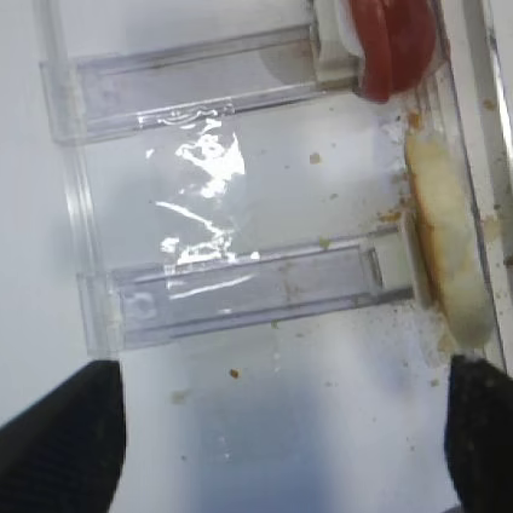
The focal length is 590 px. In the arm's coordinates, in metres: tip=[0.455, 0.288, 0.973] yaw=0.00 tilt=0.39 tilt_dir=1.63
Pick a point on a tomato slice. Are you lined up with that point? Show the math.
Tomato slice: at (410, 21)
Going straight down, the gripper lands at: (289, 326)
Gap right in the picture ≈ 0.047 m
Gap up in the picture ≈ 0.121 m
Picture right, in the arm's axes = (cos(yaw), sin(yaw)) = (cos(0.00), sin(0.00)) = (1.000, 0.000)
Picture up, in the arm's axes = (-sin(yaw), cos(yaw)) = (0.000, 1.000)
Move = gap right * picture right + gap up * picture up = 0.047 * (1.000, 0.000) + 0.121 * (0.000, 1.000) = (0.047, 0.121) m
Target = tip + move = (0.455, 0.288) + (0.047, 0.121) = (0.502, 0.409) m
Distance to move = sqrt(0.047^2 + 0.121^2) = 0.130 m
Lined up (within 0.02 m)? 0.130 >= 0.02, so no
